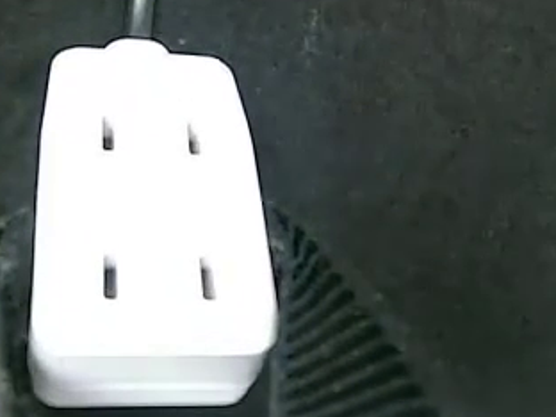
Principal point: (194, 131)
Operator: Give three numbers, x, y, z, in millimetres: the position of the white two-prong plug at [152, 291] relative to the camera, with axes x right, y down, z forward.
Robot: [-5, 20, 99]
